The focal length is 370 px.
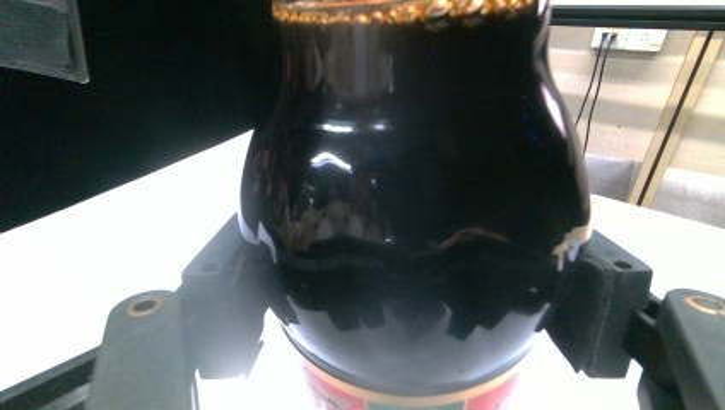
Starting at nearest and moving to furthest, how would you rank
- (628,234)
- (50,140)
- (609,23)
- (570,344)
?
(570,344) < (628,234) < (50,140) < (609,23)

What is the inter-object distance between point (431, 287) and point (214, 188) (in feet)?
1.228

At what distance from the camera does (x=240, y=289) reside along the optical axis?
0.258ft

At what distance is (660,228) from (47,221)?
0.569 metres

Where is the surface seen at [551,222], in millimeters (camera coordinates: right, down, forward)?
(33, 3, 64)

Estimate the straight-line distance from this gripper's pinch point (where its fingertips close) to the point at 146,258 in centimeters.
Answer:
26.9

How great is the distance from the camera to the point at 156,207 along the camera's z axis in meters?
0.370

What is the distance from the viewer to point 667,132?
1128mm

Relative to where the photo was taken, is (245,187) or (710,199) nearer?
(245,187)

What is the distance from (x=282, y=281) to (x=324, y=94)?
0.116 ft

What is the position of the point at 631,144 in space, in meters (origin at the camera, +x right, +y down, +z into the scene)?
(0.881, -0.196, 1.204)

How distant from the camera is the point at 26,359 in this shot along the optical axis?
9.01 inches

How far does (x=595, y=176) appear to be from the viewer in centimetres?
136.1

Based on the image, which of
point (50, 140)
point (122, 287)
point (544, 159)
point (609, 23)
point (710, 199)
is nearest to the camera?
point (544, 159)

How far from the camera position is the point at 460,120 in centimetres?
5.6

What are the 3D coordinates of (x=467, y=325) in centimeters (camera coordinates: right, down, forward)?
(1.9, 2.2, 6.6)

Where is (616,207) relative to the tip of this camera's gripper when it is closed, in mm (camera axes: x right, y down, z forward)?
(230, -4, 234)

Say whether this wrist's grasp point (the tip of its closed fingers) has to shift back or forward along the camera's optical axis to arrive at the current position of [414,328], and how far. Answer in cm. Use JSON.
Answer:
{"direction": "back", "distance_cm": 4.6}

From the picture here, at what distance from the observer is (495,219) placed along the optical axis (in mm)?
61

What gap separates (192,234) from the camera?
32.8 cm

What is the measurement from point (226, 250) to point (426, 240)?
0.155 feet

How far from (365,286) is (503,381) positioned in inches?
1.69

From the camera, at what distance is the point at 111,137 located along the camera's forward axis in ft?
1.645

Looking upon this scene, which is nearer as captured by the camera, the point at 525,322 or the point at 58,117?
the point at 525,322

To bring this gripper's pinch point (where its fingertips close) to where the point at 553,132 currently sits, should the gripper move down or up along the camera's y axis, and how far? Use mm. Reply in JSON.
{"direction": "up", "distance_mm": 19}

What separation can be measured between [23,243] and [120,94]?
26.0 cm

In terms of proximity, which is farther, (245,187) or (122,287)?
(122,287)
